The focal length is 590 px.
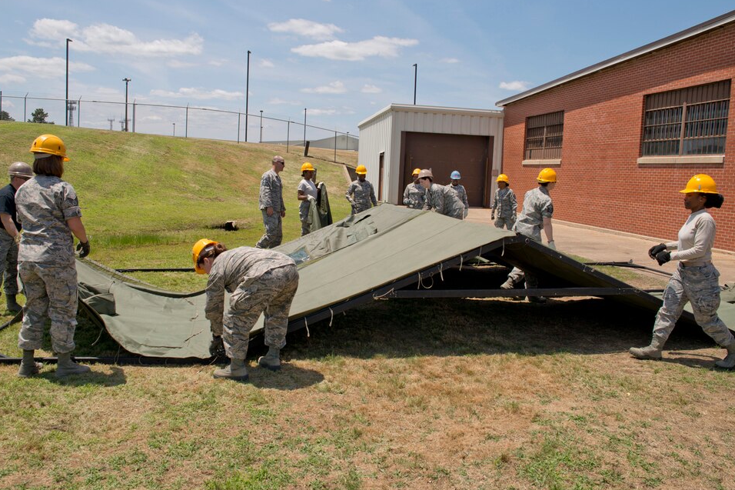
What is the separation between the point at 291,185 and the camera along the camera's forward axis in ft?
96.3

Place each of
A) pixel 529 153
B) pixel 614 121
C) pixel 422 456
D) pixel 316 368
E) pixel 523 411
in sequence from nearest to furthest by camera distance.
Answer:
pixel 422 456
pixel 523 411
pixel 316 368
pixel 614 121
pixel 529 153

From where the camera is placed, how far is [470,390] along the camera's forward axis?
13.9ft

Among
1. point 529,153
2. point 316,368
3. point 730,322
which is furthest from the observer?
point 529,153

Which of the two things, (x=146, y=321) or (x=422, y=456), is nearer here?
(x=422, y=456)

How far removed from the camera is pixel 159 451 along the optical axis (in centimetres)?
322

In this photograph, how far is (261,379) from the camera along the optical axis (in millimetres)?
4328

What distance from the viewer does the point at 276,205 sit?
9532mm

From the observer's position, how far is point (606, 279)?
17.2ft

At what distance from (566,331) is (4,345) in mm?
5151

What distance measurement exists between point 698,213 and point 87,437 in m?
4.61

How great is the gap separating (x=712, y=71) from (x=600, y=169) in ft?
14.3

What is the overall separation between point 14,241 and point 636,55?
1419 cm

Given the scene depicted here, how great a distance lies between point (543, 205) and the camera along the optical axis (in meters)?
7.21

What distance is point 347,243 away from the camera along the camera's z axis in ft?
24.5

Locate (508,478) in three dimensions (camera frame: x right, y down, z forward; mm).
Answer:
(722, 1192, 3016)

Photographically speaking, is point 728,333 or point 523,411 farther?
point 728,333

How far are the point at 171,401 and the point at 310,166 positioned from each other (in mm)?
6719

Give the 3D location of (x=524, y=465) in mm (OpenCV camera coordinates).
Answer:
(838, 1171, 3138)

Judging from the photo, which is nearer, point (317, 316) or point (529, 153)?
point (317, 316)

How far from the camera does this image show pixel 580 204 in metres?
17.3

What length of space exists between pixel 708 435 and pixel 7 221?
5920 millimetres

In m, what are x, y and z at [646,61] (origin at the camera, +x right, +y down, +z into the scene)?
(6.85, -4.52, 14.44)
